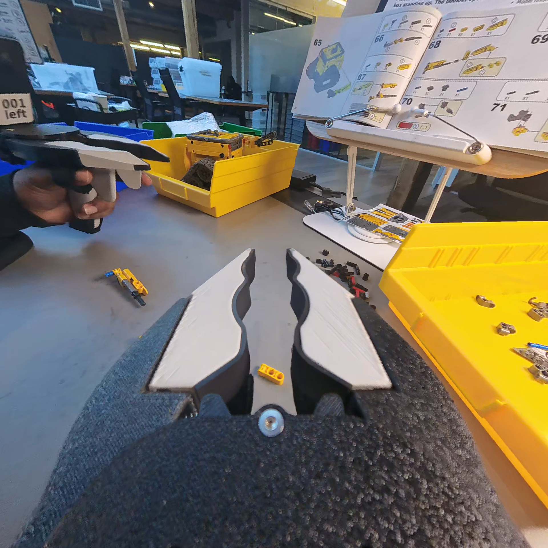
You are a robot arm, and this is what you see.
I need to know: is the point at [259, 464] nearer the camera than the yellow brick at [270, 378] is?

Yes.

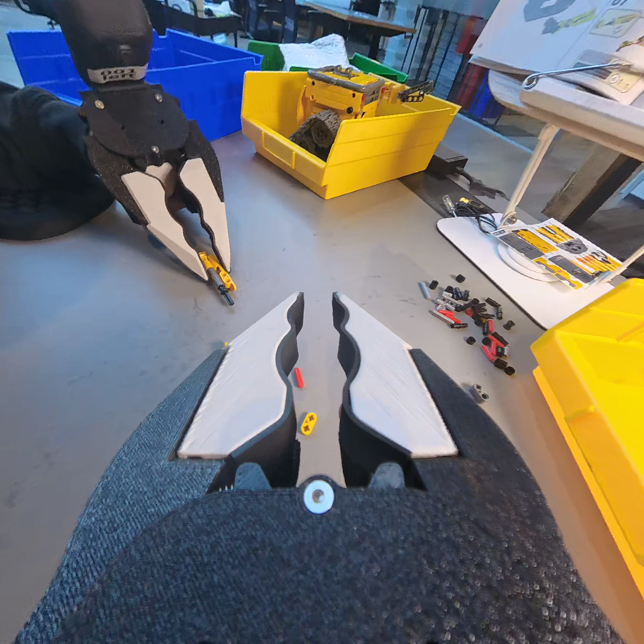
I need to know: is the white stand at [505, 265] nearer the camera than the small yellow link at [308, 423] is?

No.

